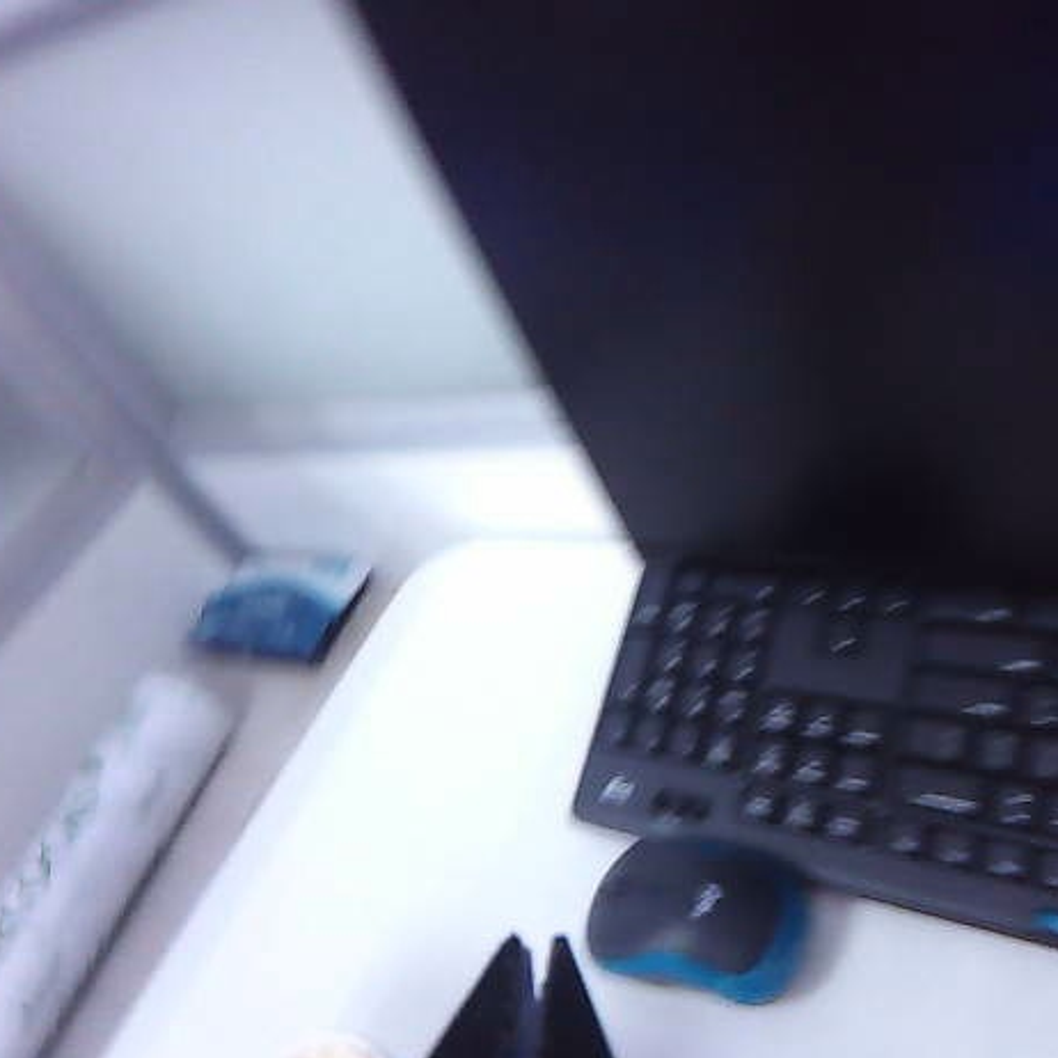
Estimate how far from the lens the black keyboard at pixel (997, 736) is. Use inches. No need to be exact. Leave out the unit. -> 16
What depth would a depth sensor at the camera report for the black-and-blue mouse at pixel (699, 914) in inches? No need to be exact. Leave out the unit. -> 16
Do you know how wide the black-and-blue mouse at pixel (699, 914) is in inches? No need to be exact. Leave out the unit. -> 2
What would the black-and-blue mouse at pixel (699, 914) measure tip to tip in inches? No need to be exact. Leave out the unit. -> 4
